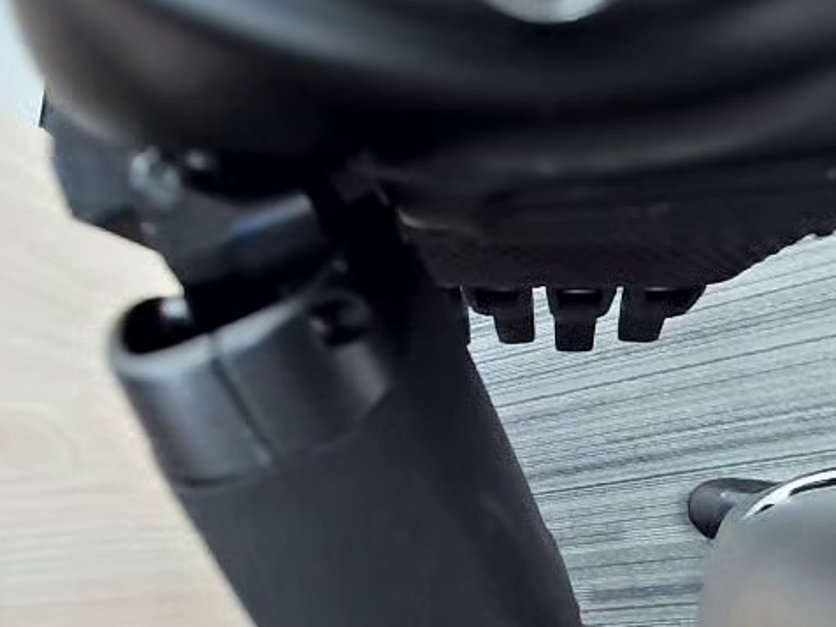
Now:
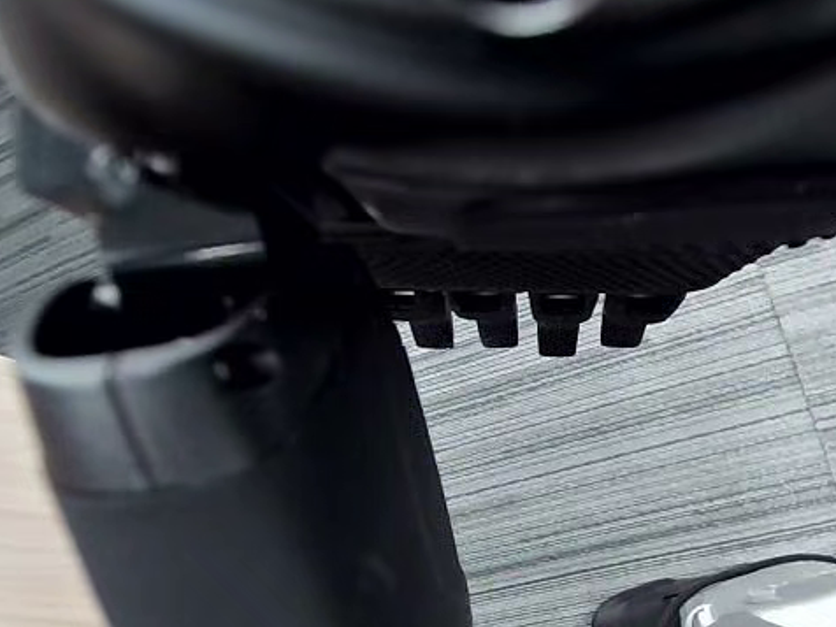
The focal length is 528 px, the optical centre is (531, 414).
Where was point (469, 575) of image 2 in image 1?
[557, 475]
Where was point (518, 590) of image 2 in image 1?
[604, 489]
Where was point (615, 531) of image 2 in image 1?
[711, 435]
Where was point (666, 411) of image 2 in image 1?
[776, 314]
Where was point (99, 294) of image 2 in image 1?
moved
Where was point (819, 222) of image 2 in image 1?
on the gripper
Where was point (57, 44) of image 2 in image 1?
on the gripper
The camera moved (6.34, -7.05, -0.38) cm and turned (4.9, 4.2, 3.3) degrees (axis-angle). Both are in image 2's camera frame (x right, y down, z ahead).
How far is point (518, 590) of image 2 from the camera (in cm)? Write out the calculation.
Same point in image 1: (604, 489)
Lens distortion: small
Without the rotation = (604, 489) rotated by (-4.9, -4.2, -3.3) degrees = (571, 532)
Disparity in y = 532 - 590 = -58 px
Pixels from centre = 532 - 414 = 118 px
Depth = (focal length × move down - pixels from centre × move ahead) / disparity = (528 × (-7.05) - 118 × (-0.38)) / (-58) = (-3722.4 - (-44.84)) / (-58) = -3677.56 / (-58) = 63.4 cm
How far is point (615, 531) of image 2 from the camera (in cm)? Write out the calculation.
Same point in image 1: (711, 435)
Lens distortion: small
Without the rotation = (711, 435) rotated by (-4.9, -4.2, -3.3) degrees = (672, 470)
Disparity in y = 470 - 531 = -61 px
Pixels from centre = 470 - 414 = 56 px
Depth = (focal length × move down - pixels from centre × move ahead) / disparity = (528 × (-7.05) - 56 × (-0.38)) / (-61) = (-3722.4 - (-21.28)) / (-61) = -3701.12 / (-61) = 60.7 cm
